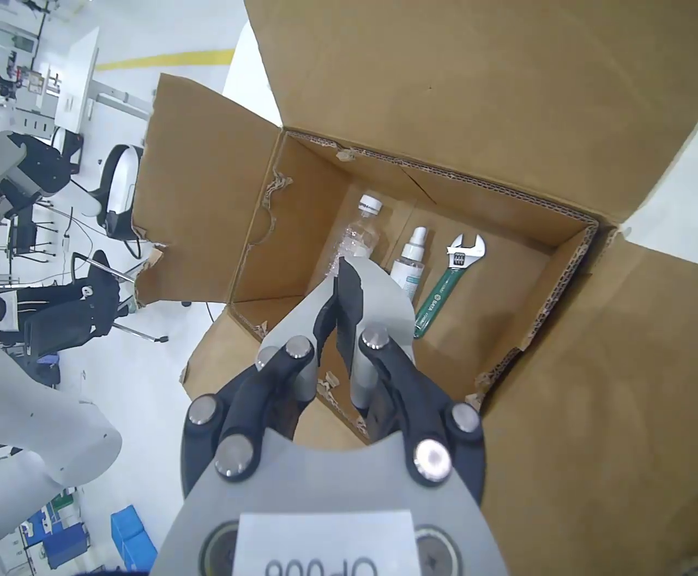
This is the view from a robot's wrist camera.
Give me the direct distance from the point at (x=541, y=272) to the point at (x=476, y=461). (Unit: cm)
29.2 cm.

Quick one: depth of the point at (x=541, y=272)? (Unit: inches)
10.8 in.

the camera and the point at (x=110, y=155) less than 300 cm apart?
Yes.

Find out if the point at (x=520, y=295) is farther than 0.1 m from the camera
Yes.

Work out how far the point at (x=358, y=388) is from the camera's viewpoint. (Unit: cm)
8.7 cm.

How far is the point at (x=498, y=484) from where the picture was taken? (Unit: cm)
16.3 cm.

